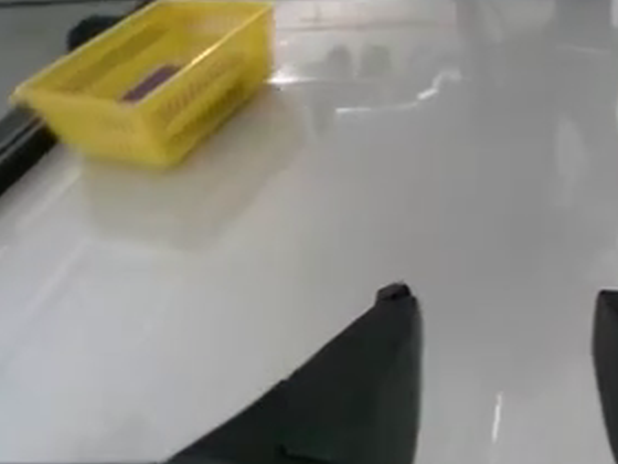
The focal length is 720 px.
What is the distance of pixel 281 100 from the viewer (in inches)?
20.96

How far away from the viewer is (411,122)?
1.530 feet

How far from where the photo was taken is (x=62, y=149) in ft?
1.802

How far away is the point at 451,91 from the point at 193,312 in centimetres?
23.2

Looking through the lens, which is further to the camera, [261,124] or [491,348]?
[261,124]

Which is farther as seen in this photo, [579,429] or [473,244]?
[473,244]

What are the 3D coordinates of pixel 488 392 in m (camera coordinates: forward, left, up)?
(0.292, -0.075, -0.067)

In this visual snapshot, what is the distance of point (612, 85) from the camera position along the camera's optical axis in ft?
1.455

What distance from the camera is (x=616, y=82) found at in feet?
1.459

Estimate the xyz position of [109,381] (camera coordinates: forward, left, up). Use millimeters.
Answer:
(357, 89, -68)

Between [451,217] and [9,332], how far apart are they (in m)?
0.236

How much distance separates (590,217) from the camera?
35.3 cm

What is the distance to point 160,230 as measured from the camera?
442 millimetres

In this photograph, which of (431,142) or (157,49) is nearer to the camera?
(431,142)

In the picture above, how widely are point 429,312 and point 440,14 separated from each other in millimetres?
339

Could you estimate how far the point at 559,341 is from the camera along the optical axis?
0.986 ft

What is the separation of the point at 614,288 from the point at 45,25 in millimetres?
3428
